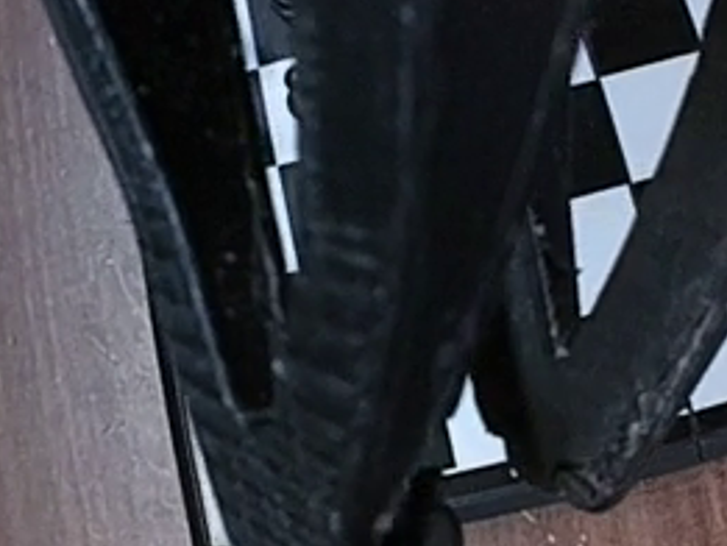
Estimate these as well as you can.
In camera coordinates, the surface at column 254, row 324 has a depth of eight centimetres.
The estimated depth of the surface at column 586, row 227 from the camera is twenty-five centimetres.
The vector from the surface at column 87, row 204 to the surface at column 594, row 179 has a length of sixteen centimetres.
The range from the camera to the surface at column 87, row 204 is thirty centimetres.
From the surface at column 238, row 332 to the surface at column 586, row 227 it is nineteen centimetres.
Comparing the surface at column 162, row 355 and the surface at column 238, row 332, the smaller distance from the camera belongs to the surface at column 238, row 332.
